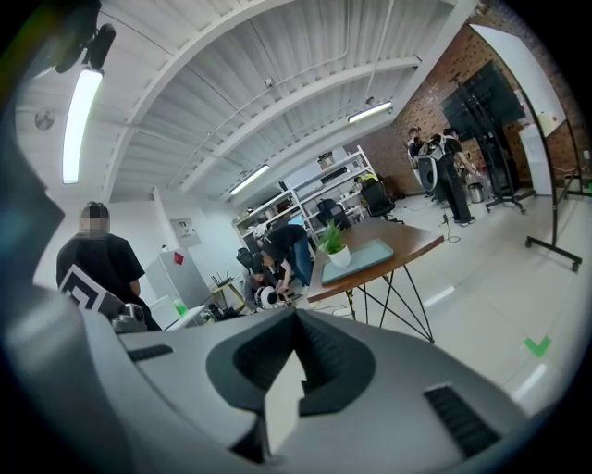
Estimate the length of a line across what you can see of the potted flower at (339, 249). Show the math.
Real size ≈ 17.7 cm
Edges: (324, 231), (350, 262)
Size in pixels = √((350 - 324)² + (262 - 231)²) = 40 px
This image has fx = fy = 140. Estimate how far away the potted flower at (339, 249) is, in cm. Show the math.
Depth = focal length × real size / size in pixels = 140 × 17.7 / 40 = 62.0 cm
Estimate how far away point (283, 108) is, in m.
1.709
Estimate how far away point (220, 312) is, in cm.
139.3
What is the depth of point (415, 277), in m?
1.117
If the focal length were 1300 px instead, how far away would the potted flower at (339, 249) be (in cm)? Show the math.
Depth = focal length × real size / size in pixels = 1300 × 17.7 / 40 = 575.2 cm
